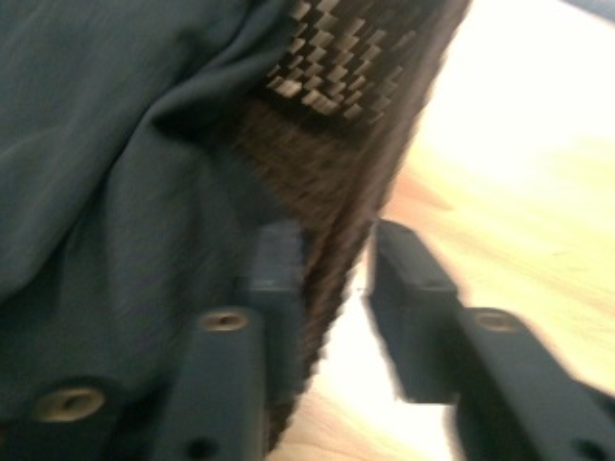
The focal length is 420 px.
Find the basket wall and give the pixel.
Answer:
(352,77)

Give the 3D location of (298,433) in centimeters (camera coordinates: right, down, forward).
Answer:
(-0.4, 9.8, 20.2)

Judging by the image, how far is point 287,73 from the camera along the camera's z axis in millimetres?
232

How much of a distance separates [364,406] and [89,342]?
13.4 cm

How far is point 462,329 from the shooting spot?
0.071 m

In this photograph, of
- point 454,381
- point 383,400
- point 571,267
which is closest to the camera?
point 454,381

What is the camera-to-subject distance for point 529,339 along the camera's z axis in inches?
2.66

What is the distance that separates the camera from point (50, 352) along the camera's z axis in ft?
0.600

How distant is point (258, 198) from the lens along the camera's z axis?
226 mm

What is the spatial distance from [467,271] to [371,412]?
9.5 centimetres

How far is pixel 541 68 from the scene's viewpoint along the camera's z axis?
30.1 centimetres

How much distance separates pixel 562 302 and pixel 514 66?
169mm

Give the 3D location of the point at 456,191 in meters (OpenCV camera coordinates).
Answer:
(0.091, -0.024, 0.259)

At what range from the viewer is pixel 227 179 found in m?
0.226

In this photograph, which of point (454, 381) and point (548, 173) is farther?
point (548, 173)

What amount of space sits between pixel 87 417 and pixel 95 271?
0.159m

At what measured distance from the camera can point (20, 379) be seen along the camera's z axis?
0.178 meters

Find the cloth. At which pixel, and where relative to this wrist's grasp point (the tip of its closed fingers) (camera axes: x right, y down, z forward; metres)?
(35, 145), offset (-0.140, -0.048, 0.088)

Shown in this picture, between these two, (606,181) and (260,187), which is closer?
(260,187)
